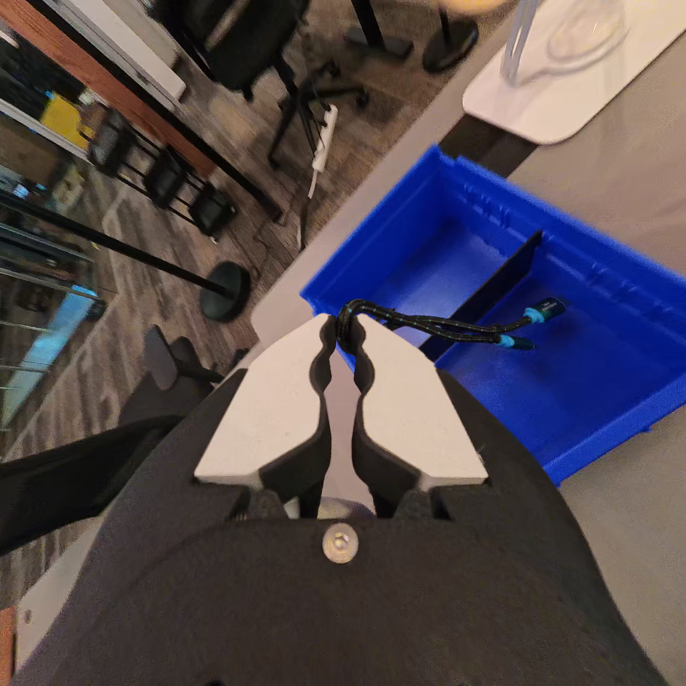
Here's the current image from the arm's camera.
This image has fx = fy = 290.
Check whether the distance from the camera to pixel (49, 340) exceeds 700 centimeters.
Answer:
no
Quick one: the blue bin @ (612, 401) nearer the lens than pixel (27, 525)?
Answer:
yes
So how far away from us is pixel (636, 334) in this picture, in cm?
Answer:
24.2 centimeters
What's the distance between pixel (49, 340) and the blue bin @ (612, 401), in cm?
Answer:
452.3 centimeters
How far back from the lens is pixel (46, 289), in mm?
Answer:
3557 millimeters
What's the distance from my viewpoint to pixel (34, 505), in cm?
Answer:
64.3 centimeters
